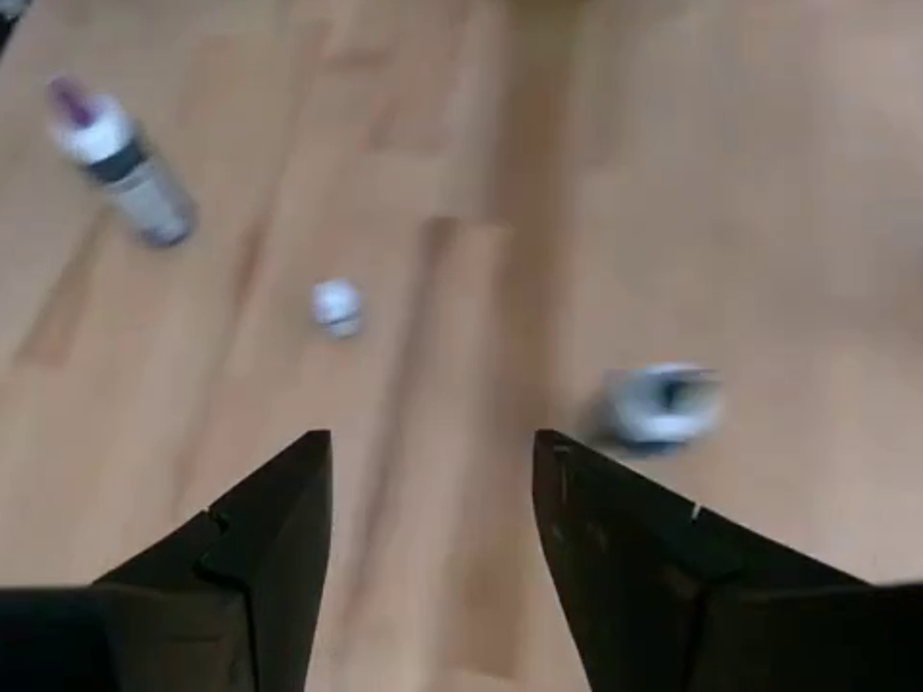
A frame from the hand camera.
**Which horizontal and vertical shift centers the end effector on the small bottle at <97, 137>, in mm? A rough figure will do.**
139 mm left; 46 mm up.

**Tool tip moves 300 mm along its heading. Still short of the small bottle at <97, 137> afterwards?**
No.

